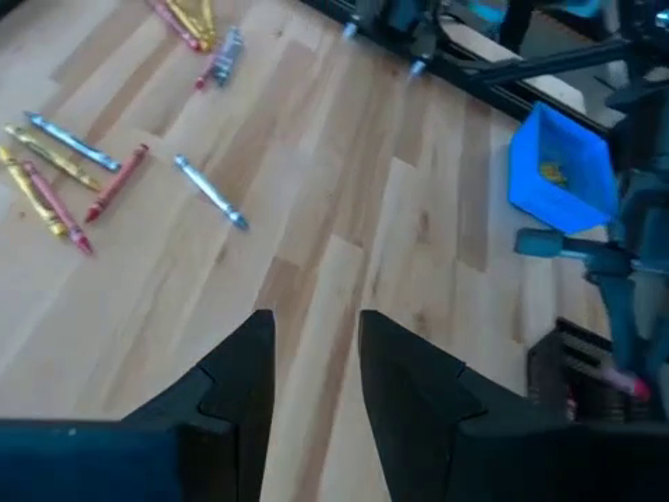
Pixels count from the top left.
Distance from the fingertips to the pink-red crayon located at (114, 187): 0.305 m.
